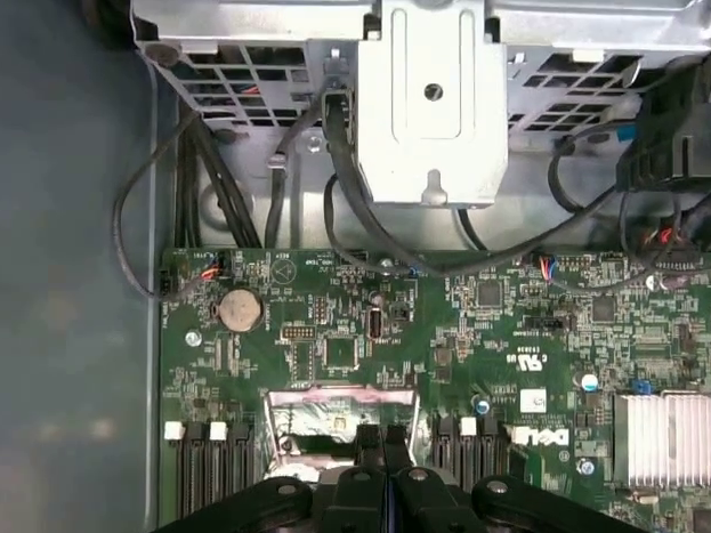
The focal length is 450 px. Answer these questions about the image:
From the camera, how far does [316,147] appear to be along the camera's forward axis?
9.33 inches

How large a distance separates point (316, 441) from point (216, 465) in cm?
5.0

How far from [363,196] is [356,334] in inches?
3.44

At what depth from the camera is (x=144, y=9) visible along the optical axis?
0.145 m

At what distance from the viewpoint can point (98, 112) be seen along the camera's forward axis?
16.8 centimetres

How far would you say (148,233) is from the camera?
0.696 feet

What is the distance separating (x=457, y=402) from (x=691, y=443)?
115 mm

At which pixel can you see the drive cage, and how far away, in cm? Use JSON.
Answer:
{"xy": [431, 93], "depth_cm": 14.7}

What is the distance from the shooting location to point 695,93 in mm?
155

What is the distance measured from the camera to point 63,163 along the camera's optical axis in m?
0.146

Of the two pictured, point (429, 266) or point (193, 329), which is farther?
point (193, 329)

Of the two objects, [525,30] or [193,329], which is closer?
[525,30]

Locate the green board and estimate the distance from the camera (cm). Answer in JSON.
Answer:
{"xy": [334, 323], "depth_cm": 22.3}

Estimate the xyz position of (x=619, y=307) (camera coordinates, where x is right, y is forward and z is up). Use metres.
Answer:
(0.133, 0.227, -0.021)

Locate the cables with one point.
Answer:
[344, 179]

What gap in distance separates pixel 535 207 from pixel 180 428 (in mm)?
208

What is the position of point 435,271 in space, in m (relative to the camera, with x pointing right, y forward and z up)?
(0.036, 0.204, -0.002)

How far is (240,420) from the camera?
0.220 metres

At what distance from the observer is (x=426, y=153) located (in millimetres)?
144

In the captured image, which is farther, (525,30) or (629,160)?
(629,160)
